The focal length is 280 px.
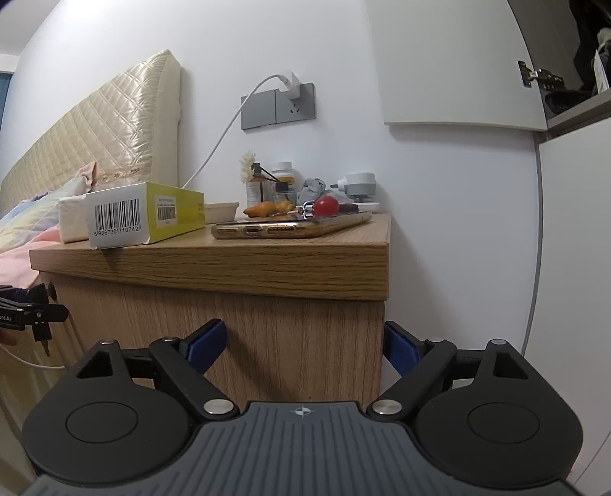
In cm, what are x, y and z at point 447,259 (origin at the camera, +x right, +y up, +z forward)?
(28.1, -0.6, 50.7)

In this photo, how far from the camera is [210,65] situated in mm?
579

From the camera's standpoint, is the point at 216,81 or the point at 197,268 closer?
the point at 197,268

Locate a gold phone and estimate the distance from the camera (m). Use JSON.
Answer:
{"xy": [294, 226], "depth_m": 0.140}

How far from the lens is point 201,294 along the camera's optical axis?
15.2cm

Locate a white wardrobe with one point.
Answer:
[573, 228]

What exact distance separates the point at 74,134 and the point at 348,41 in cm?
81.6

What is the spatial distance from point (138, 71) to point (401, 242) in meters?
0.77

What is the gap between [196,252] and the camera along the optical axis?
0.459 ft

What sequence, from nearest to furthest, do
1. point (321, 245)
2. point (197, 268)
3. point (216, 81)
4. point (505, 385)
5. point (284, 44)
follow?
point (505, 385), point (321, 245), point (197, 268), point (284, 44), point (216, 81)

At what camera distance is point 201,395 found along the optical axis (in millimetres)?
61

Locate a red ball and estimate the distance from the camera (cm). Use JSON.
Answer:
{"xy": [326, 206], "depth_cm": 35.7}

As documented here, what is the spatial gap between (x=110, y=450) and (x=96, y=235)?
161 millimetres

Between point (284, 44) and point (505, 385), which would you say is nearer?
point (505, 385)

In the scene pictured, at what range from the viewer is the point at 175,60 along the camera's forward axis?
57.4 centimetres

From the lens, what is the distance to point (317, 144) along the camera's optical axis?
54.5 centimetres

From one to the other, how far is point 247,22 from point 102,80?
61.6 centimetres

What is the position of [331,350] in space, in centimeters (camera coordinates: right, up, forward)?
(1.4, -4.6, 13.4)

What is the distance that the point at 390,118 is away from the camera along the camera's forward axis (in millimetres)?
477

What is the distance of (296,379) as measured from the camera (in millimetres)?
144
